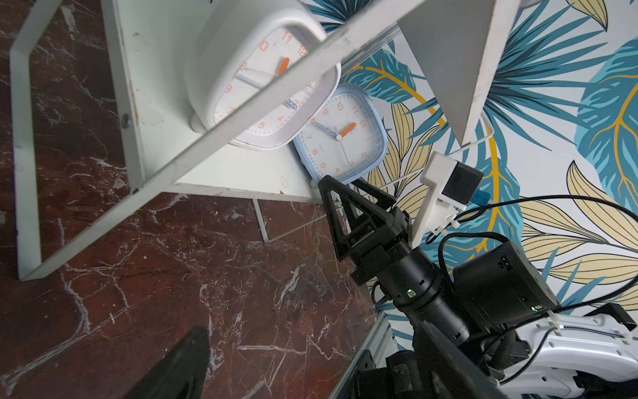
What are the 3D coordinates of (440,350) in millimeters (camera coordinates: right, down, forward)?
(37, 43, 80)

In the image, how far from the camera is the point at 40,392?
17.3 centimetres

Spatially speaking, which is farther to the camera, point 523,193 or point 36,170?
point 523,193

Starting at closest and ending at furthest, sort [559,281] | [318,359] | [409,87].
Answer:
[318,359] < [559,281] < [409,87]

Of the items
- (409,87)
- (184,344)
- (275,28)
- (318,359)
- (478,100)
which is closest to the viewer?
(184,344)

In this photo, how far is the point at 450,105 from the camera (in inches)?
10.70

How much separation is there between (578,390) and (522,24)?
747 mm

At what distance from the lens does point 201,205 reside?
0.35 m

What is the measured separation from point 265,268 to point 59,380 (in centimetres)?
25.6

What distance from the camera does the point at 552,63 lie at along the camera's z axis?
0.63 m

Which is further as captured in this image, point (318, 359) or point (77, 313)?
point (318, 359)

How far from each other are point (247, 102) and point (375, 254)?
19.1cm

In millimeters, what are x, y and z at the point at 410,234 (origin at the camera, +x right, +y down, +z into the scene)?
(90, 33, 256)

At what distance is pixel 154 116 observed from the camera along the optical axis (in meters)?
0.14

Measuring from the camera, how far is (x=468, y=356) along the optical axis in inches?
10.70

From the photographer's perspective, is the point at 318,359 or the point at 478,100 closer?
the point at 478,100

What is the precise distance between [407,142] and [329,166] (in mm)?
571

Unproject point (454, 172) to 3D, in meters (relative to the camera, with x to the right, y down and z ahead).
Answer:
(0.124, -0.024, 0.236)

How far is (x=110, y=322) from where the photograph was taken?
220mm

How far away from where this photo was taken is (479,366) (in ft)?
0.88

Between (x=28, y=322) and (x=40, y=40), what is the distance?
0.860ft

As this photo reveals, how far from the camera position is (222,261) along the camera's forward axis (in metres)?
0.35

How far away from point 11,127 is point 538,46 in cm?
96.7
